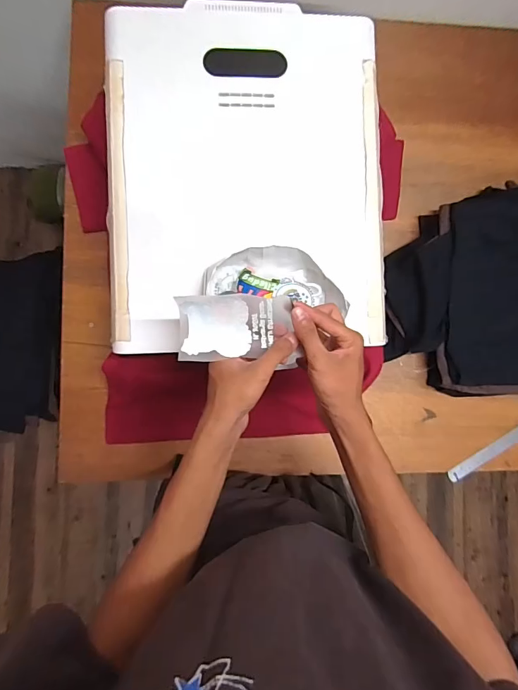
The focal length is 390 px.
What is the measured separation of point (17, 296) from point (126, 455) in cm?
64.1

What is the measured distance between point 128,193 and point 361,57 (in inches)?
15.96

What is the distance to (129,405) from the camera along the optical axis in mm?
677

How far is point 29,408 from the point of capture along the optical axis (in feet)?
3.71

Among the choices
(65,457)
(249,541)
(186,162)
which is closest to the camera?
(249,541)

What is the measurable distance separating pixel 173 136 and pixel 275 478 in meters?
0.57

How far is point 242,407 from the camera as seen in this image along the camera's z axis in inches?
16.36

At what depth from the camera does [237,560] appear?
0.34m

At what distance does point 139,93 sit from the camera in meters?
0.56

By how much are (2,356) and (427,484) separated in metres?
1.54

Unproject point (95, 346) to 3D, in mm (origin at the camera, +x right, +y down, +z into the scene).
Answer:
(-296, 2, 711)

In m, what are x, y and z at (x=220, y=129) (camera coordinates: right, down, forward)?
(-0.058, -0.319, 0.576)

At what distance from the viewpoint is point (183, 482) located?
0.40 meters

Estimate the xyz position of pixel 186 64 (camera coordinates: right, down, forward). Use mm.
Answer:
(-106, -410, 566)

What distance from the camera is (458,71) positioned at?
0.80 m

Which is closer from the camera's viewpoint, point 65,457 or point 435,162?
point 65,457

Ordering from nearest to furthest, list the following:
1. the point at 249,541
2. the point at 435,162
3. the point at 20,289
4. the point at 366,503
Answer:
the point at 249,541 → the point at 366,503 → the point at 435,162 → the point at 20,289

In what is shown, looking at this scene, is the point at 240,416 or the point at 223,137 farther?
the point at 223,137

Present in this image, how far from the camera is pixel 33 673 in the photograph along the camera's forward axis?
0.28 metres

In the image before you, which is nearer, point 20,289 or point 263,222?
point 263,222

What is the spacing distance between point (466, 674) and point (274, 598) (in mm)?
142

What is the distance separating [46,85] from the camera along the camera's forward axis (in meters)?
1.37

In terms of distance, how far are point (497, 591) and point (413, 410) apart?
1.37m
